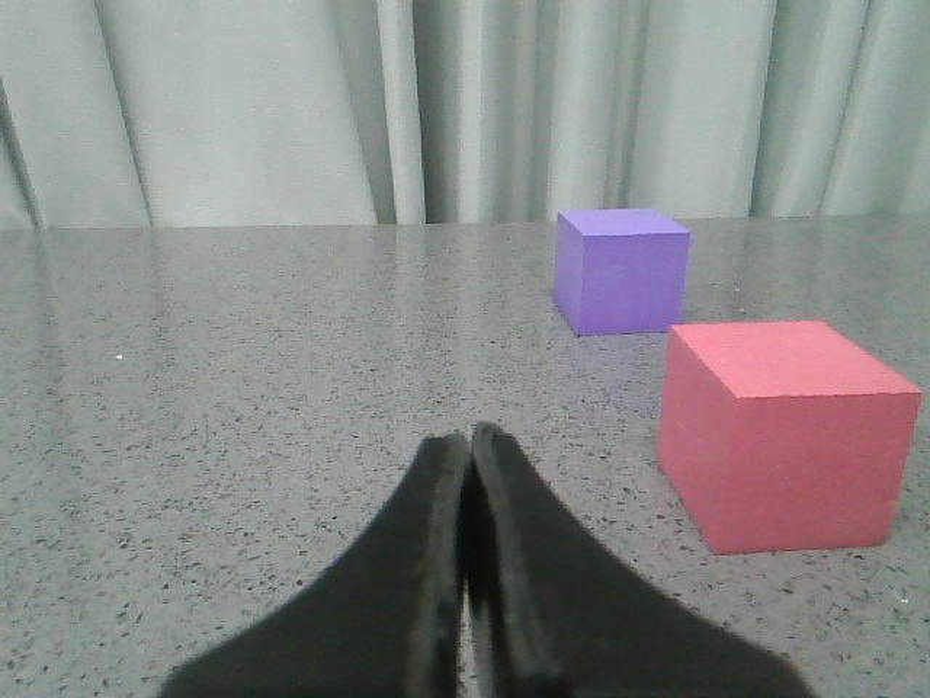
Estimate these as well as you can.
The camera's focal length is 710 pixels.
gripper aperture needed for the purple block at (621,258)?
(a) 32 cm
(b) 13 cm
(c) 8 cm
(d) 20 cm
c
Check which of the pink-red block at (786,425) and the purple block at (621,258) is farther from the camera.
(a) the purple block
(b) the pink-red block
a
